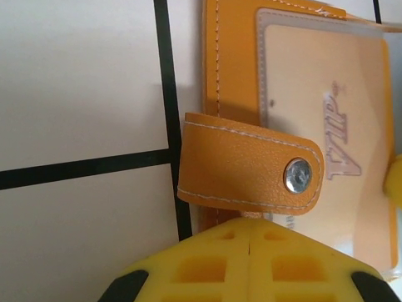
Q: How far to the left or right of where the gripper is pointing is the pale credit card located at (329, 155) (millimeters)? Format: JSON Count right as positive.
A: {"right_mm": 27}
Q: Still short of the pale credit card located at (329, 155) after the jaws advance 10 millimeters straight ahead? Format: JSON
A: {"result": true}
Q: Should the gripper go up or down in the onboard camera view so it's aimed squarely at the pale credit card located at (329, 155)? Format: JSON
A: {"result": "up"}
